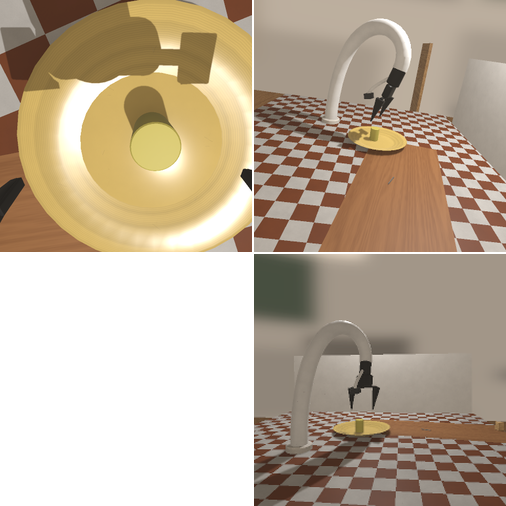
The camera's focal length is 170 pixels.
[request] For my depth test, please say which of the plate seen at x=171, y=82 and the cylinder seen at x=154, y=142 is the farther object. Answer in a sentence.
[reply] My answer is the plate.
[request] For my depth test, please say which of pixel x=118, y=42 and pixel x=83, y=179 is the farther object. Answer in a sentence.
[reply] My answer is pixel x=83, y=179.
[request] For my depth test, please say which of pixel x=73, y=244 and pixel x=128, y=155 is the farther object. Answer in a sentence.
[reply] My answer is pixel x=73, y=244.
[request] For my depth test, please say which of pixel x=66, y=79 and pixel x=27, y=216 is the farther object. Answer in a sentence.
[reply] My answer is pixel x=27, y=216.
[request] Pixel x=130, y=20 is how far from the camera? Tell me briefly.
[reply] About 15.0cm from the camera.
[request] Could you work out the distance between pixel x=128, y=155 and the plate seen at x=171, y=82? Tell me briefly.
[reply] approx 9.1cm
